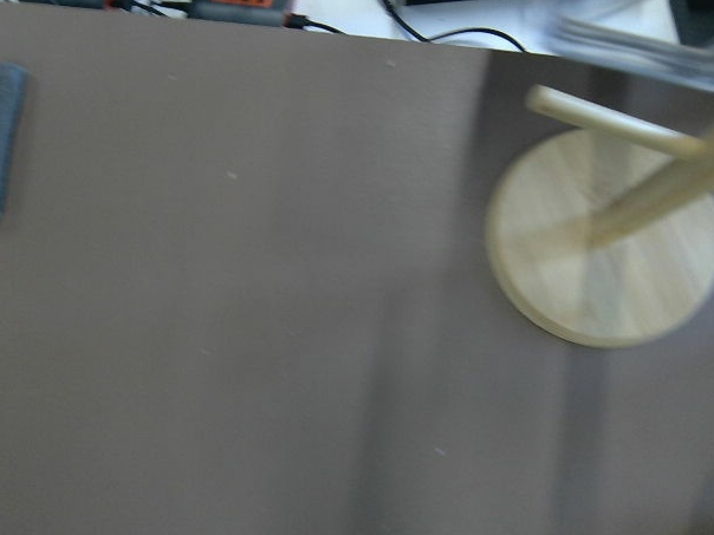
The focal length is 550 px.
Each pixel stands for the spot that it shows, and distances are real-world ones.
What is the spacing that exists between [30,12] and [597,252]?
47.8cm

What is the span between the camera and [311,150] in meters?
0.400

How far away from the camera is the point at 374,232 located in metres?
0.384

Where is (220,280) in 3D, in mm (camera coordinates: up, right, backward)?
(-9, -96, -384)

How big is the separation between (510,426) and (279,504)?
0.155 metres

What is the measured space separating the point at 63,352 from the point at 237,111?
0.212 metres

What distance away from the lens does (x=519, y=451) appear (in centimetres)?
34.8

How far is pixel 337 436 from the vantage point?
357 millimetres

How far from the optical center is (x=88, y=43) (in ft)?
1.416

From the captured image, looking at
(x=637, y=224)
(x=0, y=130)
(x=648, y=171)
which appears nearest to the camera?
(x=637, y=224)

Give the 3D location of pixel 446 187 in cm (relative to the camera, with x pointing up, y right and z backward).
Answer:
(5.7, 6.3, -38.8)

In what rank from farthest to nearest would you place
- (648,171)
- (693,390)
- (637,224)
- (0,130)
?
(0,130)
(648,171)
(693,390)
(637,224)

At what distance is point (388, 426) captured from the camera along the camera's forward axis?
1.170ft

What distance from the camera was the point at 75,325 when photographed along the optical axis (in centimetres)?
38.4

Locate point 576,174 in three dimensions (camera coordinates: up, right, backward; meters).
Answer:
(0.065, 0.152, -0.378)

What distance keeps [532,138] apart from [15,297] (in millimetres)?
387

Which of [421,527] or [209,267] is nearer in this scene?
[421,527]

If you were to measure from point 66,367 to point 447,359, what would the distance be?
0.855 ft

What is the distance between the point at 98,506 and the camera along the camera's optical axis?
0.358 m

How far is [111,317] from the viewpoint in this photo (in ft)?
1.259

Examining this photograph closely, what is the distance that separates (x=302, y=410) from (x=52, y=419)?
170 mm

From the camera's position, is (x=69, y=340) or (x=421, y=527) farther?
(x=69, y=340)

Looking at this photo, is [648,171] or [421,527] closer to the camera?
[421,527]
